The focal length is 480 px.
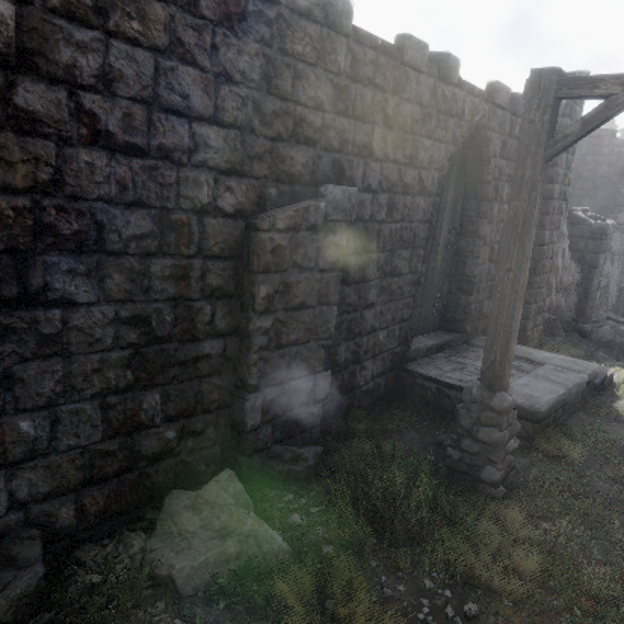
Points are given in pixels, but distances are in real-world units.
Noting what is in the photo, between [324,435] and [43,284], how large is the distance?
4.23 metres

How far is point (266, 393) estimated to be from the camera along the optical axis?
5470mm

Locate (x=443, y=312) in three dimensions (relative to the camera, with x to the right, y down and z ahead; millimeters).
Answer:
(2678, -2, 9711)

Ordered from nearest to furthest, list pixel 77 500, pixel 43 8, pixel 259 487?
pixel 43 8 → pixel 77 500 → pixel 259 487

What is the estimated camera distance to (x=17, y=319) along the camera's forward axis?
144 inches

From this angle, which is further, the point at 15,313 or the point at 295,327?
the point at 295,327

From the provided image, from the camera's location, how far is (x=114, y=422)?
442 cm

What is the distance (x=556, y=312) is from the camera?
14.4 meters

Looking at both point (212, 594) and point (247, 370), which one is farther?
point (247, 370)

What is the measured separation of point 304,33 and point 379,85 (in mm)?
1398

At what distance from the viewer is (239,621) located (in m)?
3.73

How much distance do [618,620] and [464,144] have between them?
7.26 m

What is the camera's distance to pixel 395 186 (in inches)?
271

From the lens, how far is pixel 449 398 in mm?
7809

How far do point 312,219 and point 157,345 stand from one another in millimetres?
2099

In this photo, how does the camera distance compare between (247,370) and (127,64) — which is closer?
(127,64)

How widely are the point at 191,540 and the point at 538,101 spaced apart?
5551 mm

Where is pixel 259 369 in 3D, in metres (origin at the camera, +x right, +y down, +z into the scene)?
(-0.57, 0.62, 5.29)

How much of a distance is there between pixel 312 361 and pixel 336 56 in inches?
139

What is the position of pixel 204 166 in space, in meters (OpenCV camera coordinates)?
(-0.99, -1.35, 4.53)

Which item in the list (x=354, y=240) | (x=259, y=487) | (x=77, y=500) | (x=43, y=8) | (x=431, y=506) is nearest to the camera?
(x=43, y=8)

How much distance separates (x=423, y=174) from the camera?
24.1 ft

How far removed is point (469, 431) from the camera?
230 inches
